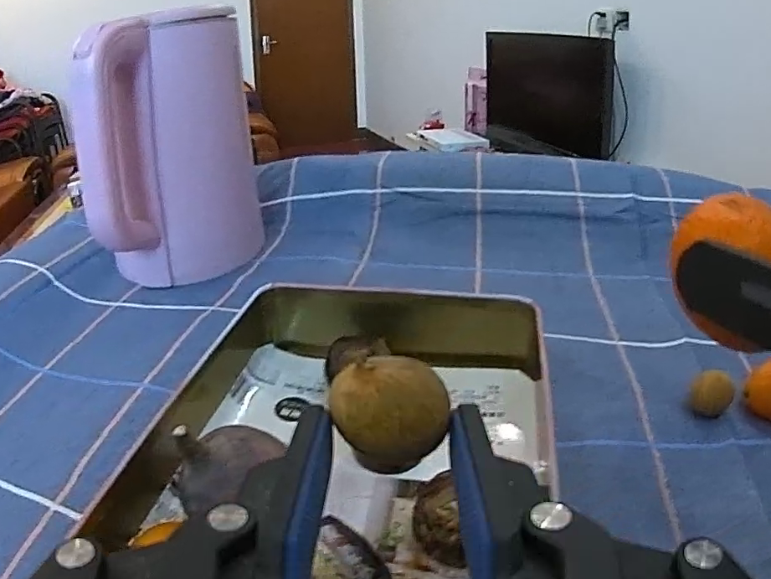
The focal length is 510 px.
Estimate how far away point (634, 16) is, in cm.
139.2
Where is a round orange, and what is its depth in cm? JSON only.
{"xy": [741, 222], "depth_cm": 10.6}
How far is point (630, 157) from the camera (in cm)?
158.9
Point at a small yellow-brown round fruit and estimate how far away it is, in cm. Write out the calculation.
Pixel: (388, 404)
Edges: (360, 360), (424, 457)
Apparent size = √((424 - 360)² + (457 - 360)²) = 116 px
True size ≈ 2.7 cm
Distance = focal length × true size / apparent size = 510 × 2.7 / 116 = 11.9 cm
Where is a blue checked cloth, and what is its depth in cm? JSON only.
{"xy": [2, 479], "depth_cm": 18.8}
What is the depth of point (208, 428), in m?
0.220
